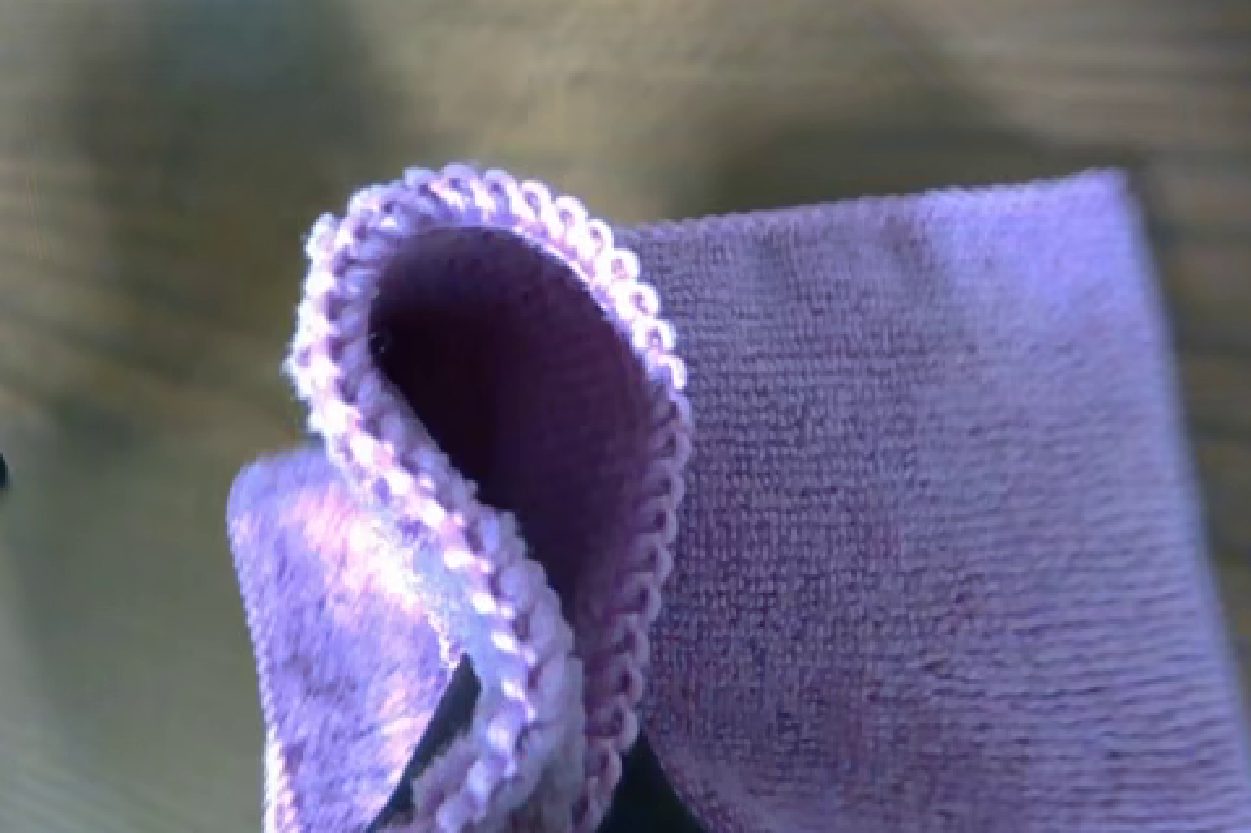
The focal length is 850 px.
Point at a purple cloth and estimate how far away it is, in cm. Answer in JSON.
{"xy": [925, 646], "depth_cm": 13.1}
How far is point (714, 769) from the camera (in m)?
0.138
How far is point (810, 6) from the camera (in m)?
0.157
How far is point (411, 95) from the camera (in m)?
0.186
